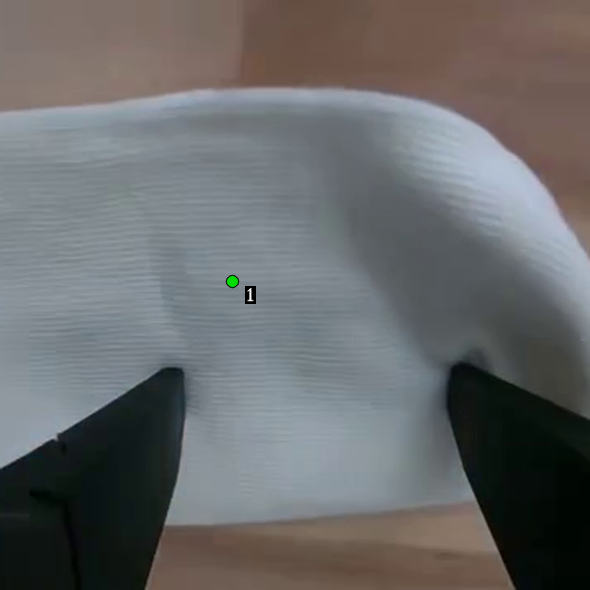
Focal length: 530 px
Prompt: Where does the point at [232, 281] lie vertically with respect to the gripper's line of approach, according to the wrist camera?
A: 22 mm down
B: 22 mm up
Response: B

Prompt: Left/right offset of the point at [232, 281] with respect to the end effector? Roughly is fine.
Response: 19 mm to the left.

